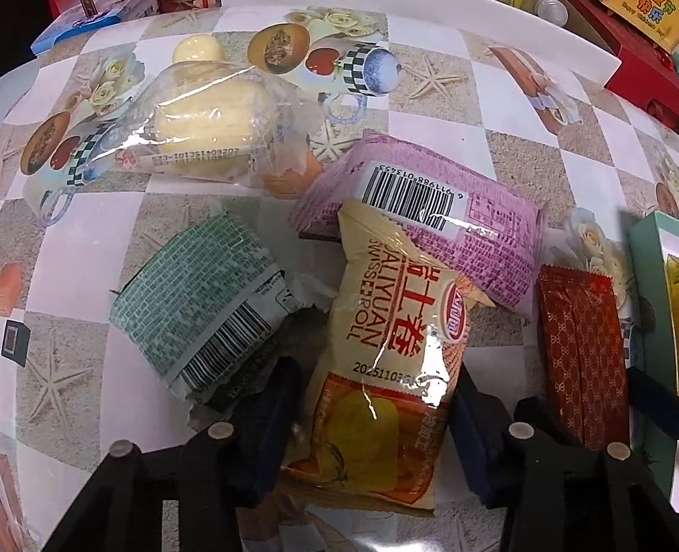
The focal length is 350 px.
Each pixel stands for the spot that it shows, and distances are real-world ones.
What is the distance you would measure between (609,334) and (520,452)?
120 mm

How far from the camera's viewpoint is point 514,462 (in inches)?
2.54

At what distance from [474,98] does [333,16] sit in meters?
0.120

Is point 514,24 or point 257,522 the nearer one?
point 257,522

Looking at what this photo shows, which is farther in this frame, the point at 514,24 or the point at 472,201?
the point at 514,24

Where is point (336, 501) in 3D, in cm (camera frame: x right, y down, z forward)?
(-0.2, 6.9, 9.0)

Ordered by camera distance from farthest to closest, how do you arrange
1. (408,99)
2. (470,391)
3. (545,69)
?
(545,69)
(408,99)
(470,391)

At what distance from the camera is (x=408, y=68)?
0.192 m

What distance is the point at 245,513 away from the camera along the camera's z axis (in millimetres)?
105

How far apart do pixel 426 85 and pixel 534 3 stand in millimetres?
276

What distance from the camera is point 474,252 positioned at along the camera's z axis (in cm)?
11.9

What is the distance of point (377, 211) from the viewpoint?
118 millimetres

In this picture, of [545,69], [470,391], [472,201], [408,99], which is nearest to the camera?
[470,391]

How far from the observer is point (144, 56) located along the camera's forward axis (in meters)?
0.177

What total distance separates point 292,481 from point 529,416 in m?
0.091

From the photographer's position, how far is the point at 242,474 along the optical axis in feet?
0.217

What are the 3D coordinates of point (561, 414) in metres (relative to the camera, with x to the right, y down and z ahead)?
(0.096, 0.061, 0.119)

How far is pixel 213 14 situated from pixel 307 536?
0.319 meters

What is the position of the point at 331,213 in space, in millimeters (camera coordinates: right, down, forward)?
(-3, -23, 125)

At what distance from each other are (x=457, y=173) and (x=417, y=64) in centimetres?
12.0

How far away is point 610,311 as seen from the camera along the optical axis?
14.1 cm

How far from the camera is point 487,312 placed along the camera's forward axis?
0.143 m

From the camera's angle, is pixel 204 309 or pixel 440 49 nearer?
pixel 204 309
